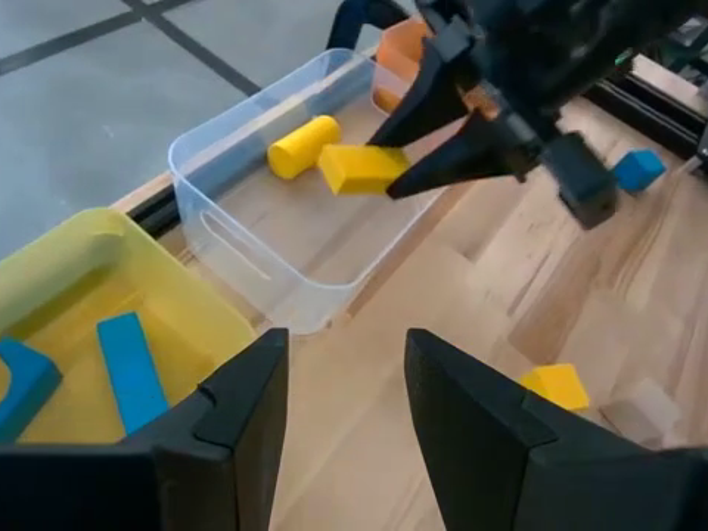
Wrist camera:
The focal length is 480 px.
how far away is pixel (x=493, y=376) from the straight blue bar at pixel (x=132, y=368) I'd say 23.6 cm.
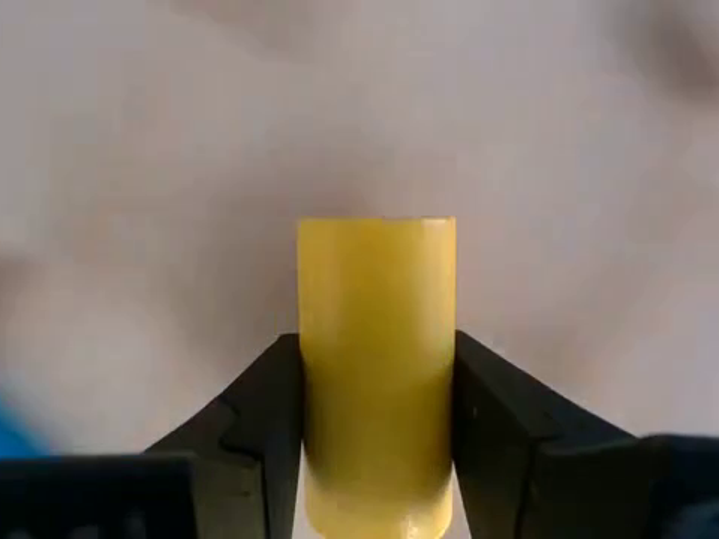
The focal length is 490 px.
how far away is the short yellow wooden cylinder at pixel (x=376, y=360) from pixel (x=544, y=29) I'd say 8.3 cm.
